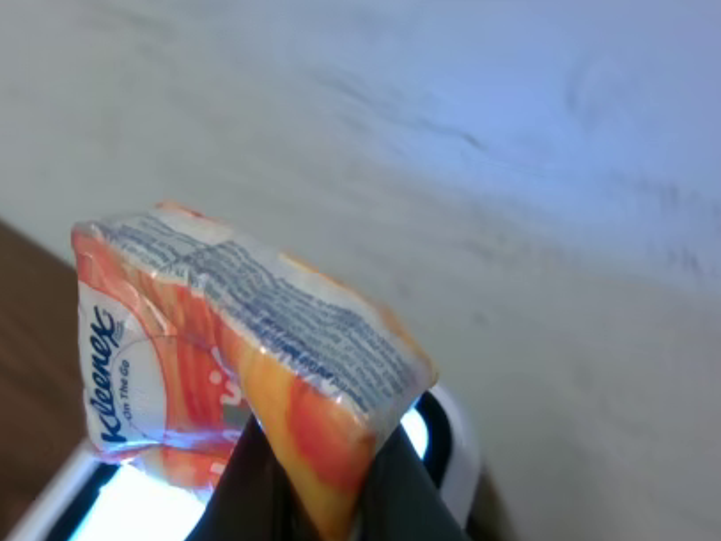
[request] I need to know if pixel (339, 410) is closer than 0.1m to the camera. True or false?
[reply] true
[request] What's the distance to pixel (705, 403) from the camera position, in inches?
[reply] 6.6
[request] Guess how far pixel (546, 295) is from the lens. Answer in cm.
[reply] 18.0
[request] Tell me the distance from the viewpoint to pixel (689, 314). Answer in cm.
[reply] 16.2
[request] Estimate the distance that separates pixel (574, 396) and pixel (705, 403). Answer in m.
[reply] 0.035
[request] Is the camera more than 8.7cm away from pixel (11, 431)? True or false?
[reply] true
